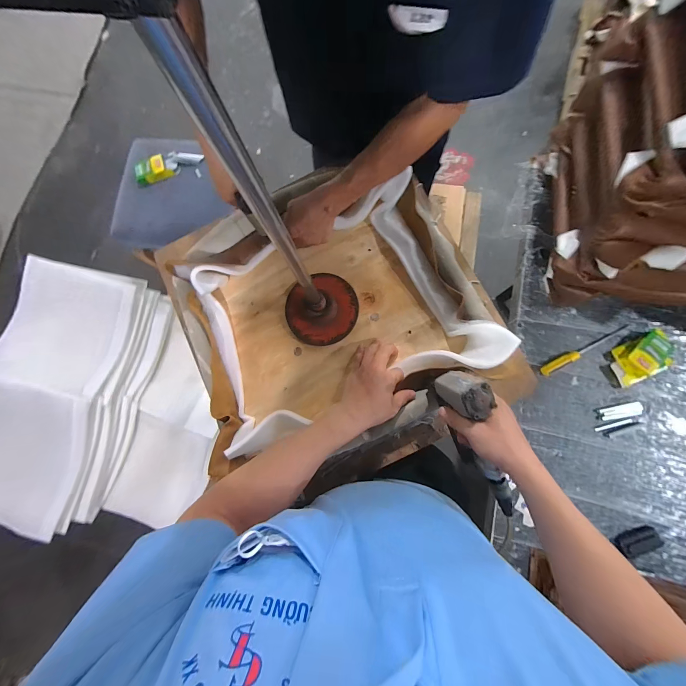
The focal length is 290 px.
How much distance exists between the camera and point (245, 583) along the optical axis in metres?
0.219

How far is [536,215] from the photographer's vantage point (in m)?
0.952

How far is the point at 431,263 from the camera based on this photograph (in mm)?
567

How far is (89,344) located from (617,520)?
204.5 centimetres

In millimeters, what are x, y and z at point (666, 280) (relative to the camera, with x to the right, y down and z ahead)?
(840, -163, 764)

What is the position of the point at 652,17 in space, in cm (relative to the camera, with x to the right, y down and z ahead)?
(57.5, -60.6, 54.8)

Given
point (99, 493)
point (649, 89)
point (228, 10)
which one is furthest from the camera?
point (228, 10)

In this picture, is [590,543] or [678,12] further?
[678,12]

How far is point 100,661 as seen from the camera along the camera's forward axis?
167 millimetres

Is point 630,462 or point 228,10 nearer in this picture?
point 630,462

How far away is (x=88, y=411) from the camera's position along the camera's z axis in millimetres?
1260

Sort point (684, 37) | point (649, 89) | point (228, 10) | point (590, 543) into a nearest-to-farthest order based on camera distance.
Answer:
1. point (590, 543)
2. point (684, 37)
3. point (649, 89)
4. point (228, 10)

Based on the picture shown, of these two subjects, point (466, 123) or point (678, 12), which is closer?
point (678, 12)

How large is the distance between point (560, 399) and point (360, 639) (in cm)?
90.7

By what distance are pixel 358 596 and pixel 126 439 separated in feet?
5.547

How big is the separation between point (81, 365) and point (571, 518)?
1.773 m

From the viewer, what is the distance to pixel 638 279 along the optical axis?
800 mm

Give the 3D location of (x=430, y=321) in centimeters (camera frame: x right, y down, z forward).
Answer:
(17.4, -4.3, 58.0)

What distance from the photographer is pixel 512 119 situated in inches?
70.92

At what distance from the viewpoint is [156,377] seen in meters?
1.490

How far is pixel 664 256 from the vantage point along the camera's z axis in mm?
559

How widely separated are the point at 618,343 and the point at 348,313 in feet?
2.759

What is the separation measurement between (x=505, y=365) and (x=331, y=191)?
42.0cm
